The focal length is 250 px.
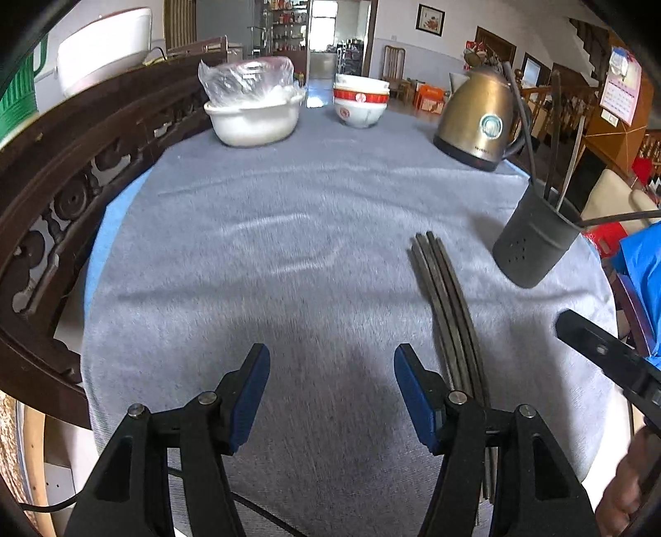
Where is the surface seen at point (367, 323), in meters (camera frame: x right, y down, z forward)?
(0.028, 0.030, 0.189)

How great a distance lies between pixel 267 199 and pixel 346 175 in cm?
11.5

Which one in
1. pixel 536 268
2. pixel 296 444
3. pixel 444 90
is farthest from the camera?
pixel 444 90

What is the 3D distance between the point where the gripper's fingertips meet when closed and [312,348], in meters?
0.046

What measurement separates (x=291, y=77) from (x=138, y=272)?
0.376m

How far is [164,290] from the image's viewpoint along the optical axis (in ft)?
0.626

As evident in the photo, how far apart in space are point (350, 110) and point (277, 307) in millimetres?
436

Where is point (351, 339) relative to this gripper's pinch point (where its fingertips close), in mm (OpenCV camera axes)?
(16, 6, 49)

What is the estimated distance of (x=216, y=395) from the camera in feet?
0.244

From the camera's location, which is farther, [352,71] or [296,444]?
[352,71]

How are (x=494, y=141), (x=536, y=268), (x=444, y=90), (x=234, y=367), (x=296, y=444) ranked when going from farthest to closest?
(x=444, y=90), (x=494, y=141), (x=536, y=268), (x=234, y=367), (x=296, y=444)

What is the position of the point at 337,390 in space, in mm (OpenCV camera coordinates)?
(5, 70, 156)

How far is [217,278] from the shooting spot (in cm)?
20.5

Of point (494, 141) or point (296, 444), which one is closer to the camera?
point (296, 444)

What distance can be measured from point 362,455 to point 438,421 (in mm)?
88

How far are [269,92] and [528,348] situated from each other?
46.8 cm

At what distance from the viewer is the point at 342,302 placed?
0.651 ft

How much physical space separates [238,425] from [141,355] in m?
0.143

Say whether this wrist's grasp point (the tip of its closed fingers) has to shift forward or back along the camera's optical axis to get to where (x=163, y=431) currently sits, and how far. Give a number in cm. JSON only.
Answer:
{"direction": "back", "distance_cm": 7.1}

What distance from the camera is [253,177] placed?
30.9 centimetres

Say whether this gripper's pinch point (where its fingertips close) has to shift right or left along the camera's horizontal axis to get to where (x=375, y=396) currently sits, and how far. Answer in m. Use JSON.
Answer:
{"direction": "right", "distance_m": 0.030}

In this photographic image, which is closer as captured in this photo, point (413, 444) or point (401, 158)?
point (413, 444)

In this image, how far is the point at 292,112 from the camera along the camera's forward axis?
1.172 feet

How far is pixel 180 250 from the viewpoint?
221 millimetres

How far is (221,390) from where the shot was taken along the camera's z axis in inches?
3.13

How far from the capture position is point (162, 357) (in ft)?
0.506

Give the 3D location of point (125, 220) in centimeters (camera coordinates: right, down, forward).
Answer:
(-26.5, -8.1, 24.3)
